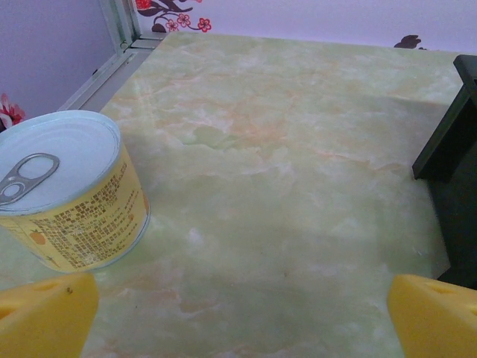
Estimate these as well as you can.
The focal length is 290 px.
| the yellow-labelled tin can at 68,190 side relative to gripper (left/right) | Left. |
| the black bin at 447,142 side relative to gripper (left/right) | Right. |
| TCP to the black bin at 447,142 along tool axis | 11.0 centimetres. |
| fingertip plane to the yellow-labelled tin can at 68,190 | 4.5 centimetres. |
